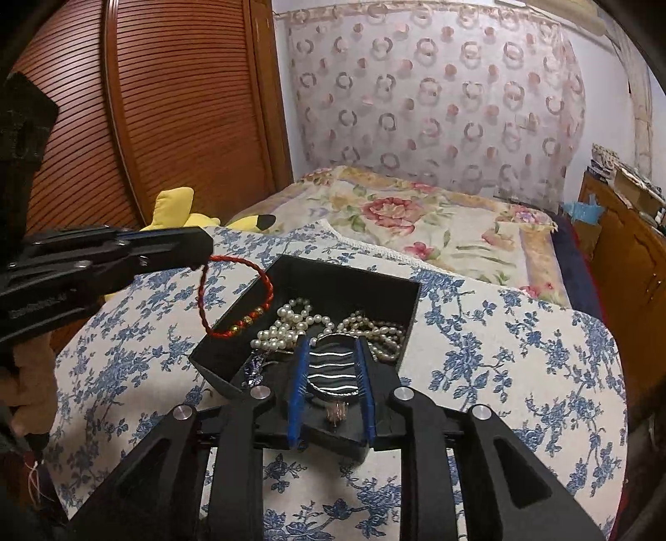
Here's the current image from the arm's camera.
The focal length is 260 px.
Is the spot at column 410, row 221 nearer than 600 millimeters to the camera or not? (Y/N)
N.
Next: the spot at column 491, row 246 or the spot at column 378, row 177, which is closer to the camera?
The spot at column 491, row 246.
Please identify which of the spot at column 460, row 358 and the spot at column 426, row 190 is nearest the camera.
The spot at column 460, row 358.
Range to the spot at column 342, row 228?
917 millimeters.
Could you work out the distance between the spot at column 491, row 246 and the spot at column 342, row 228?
549 millimeters.
